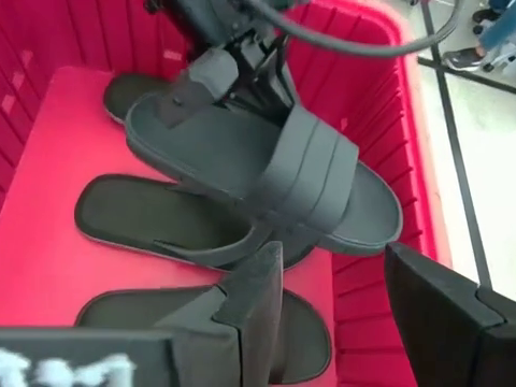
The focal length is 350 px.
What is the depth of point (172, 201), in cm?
42.2
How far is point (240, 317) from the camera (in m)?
0.060
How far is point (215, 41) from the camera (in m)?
0.245
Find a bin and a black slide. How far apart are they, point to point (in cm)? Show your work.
Bin: at (43, 49), depth ~ 42.6 cm
Black slide: at (139, 215), depth ~ 40.4 cm
Gap across the image ~ 24.1 cm
Depth gap = 42.6 - 40.4 = 2.2 cm
Total distance = sqrt(gap across the image**2 + depth gap**2) = sqrt(24.1**2 + 2.2**2) = 24.2 cm
